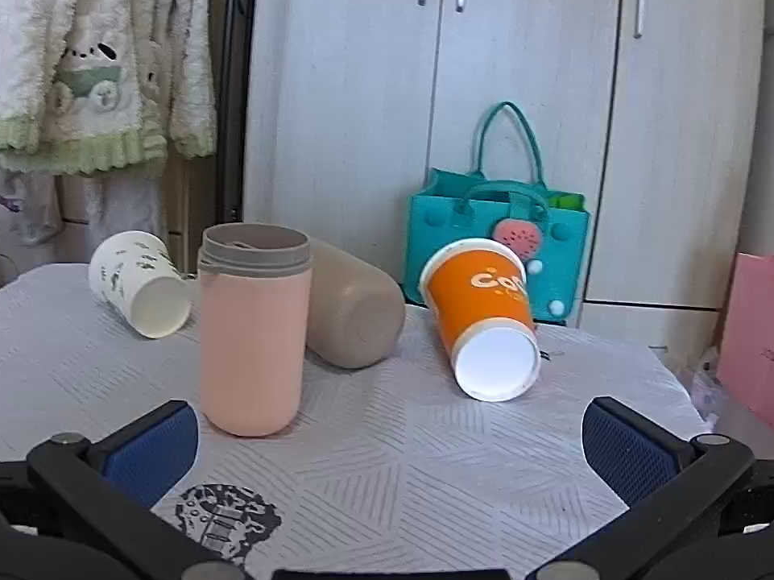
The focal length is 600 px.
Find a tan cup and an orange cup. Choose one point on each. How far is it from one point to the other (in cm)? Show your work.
Tan cup: pixel (353, 308), depth: about 40.7 cm
Orange cup: pixel (482, 316), depth: about 40.3 cm
Offset across the image: about 8.7 cm
Depth offset = 40.7 - 40.3 = 0.4 cm
Distance = sqrt(offset across the image^2 + depth offset^2) = sqrt(8.7^2 + 0.4^2) = 8.7 cm
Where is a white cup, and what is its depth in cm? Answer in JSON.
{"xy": [140, 282], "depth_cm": 41.9}
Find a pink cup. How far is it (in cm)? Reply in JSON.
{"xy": [254, 329], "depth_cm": 30.5}
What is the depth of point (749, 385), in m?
0.919
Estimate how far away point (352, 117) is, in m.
1.112
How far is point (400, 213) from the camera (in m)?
1.161
